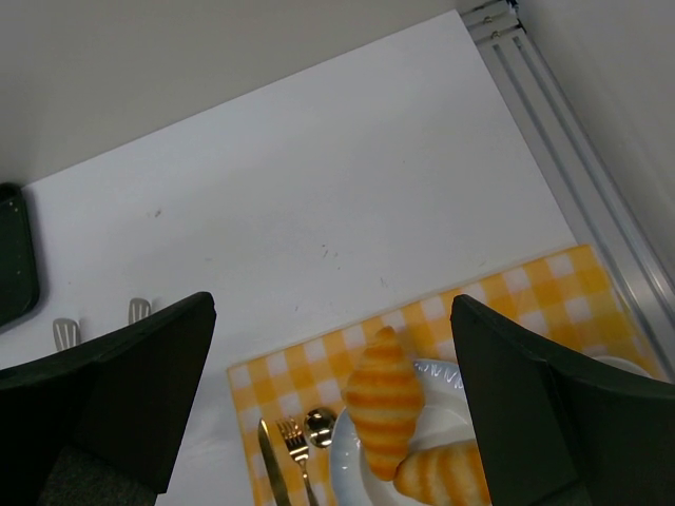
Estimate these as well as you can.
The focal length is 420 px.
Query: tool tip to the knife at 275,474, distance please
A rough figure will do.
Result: ~416 millimetres
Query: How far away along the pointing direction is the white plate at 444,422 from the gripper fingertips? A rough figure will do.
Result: ~66 millimetres
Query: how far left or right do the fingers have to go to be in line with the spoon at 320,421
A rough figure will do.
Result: left: 26 millimetres
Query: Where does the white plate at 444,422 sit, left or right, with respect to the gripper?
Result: right
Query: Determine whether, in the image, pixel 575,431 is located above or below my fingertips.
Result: below
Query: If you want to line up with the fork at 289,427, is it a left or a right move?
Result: left
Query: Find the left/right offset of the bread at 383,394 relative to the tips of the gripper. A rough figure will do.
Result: right: 41 millimetres
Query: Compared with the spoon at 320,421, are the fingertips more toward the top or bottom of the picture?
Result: top
